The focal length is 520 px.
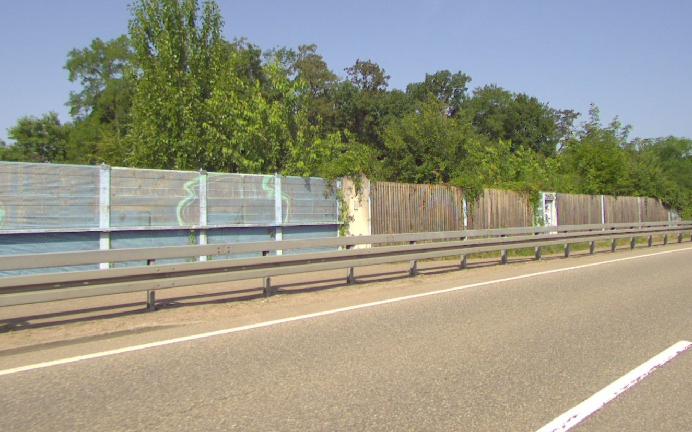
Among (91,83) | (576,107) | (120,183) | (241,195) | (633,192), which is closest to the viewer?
(120,183)

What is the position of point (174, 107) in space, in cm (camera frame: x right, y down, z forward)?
(-432, -264, 1260)

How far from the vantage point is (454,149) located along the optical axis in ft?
61.2

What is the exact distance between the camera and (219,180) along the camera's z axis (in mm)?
10585

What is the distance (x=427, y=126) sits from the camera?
749 inches

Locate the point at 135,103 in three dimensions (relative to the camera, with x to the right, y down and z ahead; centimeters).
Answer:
(-555, -286, 1308)

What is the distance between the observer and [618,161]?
26986 millimetres

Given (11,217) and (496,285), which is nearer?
(11,217)

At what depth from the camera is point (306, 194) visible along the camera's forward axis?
40.5 ft

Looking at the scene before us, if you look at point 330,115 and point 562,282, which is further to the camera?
point 330,115

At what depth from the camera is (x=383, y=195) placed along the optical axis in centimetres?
1443

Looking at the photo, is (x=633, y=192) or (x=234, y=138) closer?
(x=234, y=138)

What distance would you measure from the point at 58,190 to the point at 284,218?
4.98m

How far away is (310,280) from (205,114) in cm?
622

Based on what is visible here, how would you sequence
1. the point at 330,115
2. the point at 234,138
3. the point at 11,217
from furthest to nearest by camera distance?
the point at 330,115, the point at 234,138, the point at 11,217

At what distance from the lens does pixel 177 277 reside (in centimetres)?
668

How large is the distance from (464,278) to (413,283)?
136cm

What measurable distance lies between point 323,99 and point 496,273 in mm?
33064

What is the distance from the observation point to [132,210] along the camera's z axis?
9.22 m

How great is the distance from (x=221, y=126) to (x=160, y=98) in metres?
1.90

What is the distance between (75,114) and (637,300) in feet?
122

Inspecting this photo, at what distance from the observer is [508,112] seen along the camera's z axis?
195ft

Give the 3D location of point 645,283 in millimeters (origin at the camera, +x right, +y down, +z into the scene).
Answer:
(5600, 1204, 10506)
